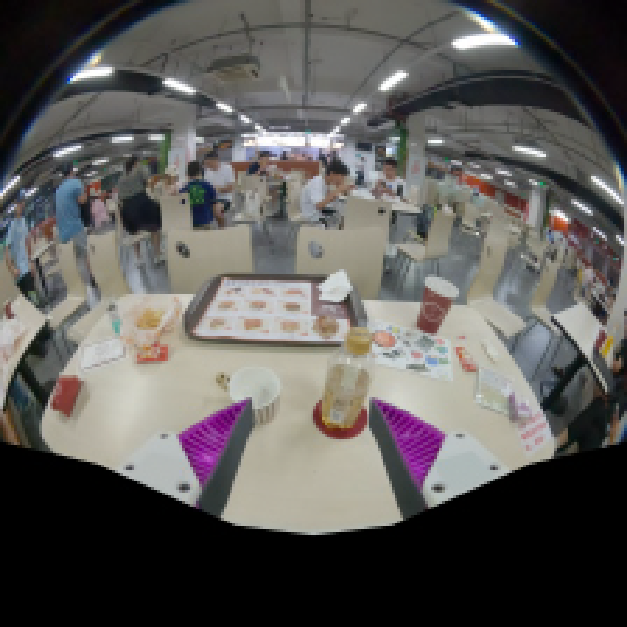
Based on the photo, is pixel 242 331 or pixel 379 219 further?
pixel 379 219

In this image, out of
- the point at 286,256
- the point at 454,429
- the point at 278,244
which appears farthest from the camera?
the point at 278,244

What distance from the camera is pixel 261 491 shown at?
10.31 inches

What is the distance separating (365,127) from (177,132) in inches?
212.83

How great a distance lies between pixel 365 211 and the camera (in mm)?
1737

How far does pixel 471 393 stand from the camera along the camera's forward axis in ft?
1.366

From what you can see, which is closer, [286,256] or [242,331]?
[242,331]

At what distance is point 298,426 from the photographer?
359 millimetres

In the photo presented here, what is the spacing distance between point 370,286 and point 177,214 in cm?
193.1

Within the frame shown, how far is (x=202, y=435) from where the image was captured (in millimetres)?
94

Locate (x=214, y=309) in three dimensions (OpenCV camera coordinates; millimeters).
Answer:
(-261, -7, 596)

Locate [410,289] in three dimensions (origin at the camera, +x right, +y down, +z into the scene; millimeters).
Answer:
(1051, -248, 2561)

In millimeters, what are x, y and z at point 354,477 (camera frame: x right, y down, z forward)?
(56, 237, 289)

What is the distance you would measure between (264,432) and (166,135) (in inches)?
285.56

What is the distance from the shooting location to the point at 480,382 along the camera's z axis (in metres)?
0.435

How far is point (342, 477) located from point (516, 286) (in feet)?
13.725

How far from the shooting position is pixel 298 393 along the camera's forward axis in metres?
0.416

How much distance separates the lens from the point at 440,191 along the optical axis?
5.344 meters

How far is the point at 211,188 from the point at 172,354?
2.200 m

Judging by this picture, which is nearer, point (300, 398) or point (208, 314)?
point (300, 398)

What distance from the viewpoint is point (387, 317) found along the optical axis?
2.044 feet

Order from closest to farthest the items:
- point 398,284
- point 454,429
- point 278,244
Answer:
point 454,429 < point 398,284 < point 278,244

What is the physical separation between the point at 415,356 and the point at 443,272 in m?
2.958
